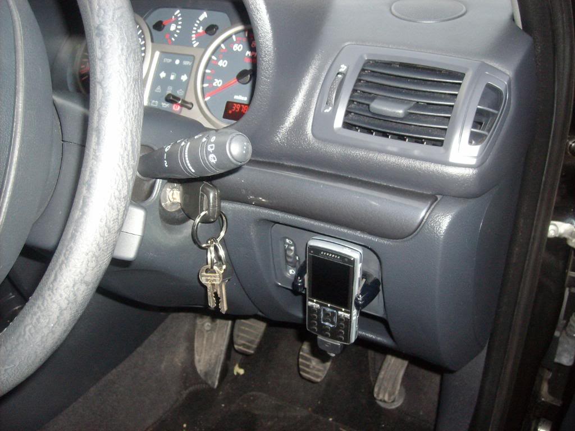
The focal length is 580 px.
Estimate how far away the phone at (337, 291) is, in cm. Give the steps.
Edges: (334, 242), (332, 341)
Actual size across the line of sight ≈ 9.5 cm
Apparent size = √((334 − 332)² + (341 − 242)²) = 99 px
Distance from the camera = focal length × actual size / apparent size = 580 × 9.5 / 99 = 55.7 cm
